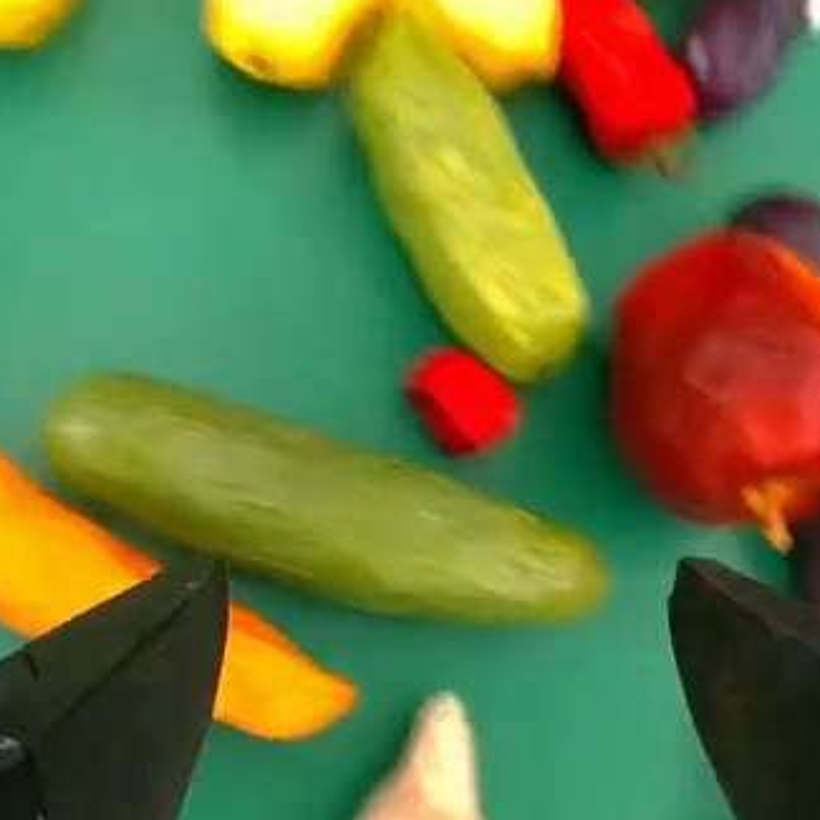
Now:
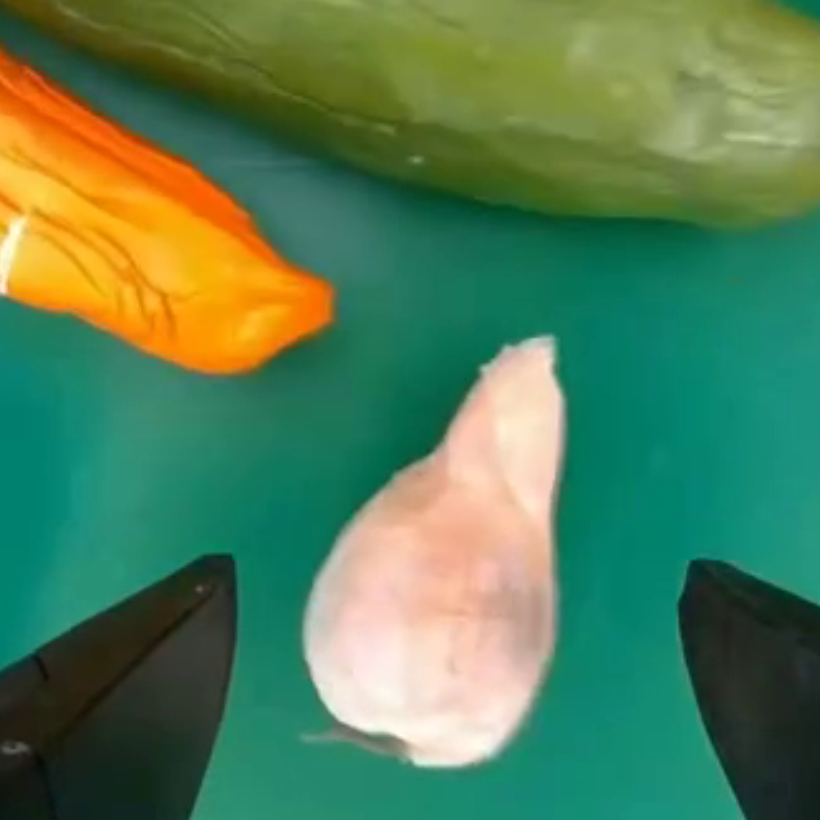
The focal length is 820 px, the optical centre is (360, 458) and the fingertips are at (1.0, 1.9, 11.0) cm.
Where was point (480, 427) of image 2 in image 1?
[428, 751]
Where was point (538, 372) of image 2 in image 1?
[454, 714]
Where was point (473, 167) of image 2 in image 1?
[410, 608]
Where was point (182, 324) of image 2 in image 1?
[268, 712]
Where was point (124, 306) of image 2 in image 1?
[239, 706]
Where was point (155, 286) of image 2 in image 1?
[253, 691]
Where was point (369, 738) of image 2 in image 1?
out of view
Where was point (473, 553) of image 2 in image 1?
out of view
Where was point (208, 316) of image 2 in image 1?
[283, 706]
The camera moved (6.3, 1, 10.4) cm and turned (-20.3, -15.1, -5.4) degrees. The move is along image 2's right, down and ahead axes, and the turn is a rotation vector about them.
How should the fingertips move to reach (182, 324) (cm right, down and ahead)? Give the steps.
Same point in image 1: (268, 712)
Lens distortion: small
Without the rotation = (268, 712) rotated by (20.3, 15.1, 5.4) degrees = (478, 414)
Disparity in x = 478 − 182 = 296 px
Pixels from centre = 478 − 360 = 118 px
Depth = (focal length × move right − pixels from centre × move ahead) / disparity = (820 × 6.3 − 118 × 10.4) / 296 = (5166 − 1227.2) / 296 = 3938.8 / 296 = 13.3 cm
Right of the camera = (x − centre x) × depth / focal length = (182 − 360) × 13.3 / 820 = -2.9 cm
Down from the camera = (y − centre y) × depth / focal length = (324 − 458) × 13.3 / 820 = -2.2 cm
From the fingertips = (right, down, depth) − fingertips = (-2.9, -2.2, 13.3) − (1.0, 1.9, 11.0) = (-3.9, -4.1, 2.3) cm
Between the fingers? no
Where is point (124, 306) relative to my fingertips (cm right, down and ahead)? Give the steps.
Same point in image 1: (239, 706)
Lens distortion: small
Without the rotation = (239, 706) rotated by (20.3, 15.1, 5.4) degrees = (451, 405)
Disparity in x = 451 − 124 = 327 px
Pixels from centre = 451 − 360 = 91 px
Depth = (focal length × move right − pixels from centre × move ahead) / disparity = (820 × 6.3 − 91 × 10.4) / 327 = (5166 − 946.4) / 327 = 4219.6 / 327 = 12.9 cm
Right of the camera = (x − centre x) × depth / focal length = (124 − 360) × 12.9 / 820 = -3.7 cm
Down from the camera = (y − centre y) × depth / focal length = (306 − 458) × 12.9 / 820 = -2.4 cm
From the fingertips = (right, down, depth) − fingertips = (-3.7, -2.4, 12.9) − (1.0, 1.9, 11.0) = (-4.7, -4.3, 1.9) cm
Between the fingers? no
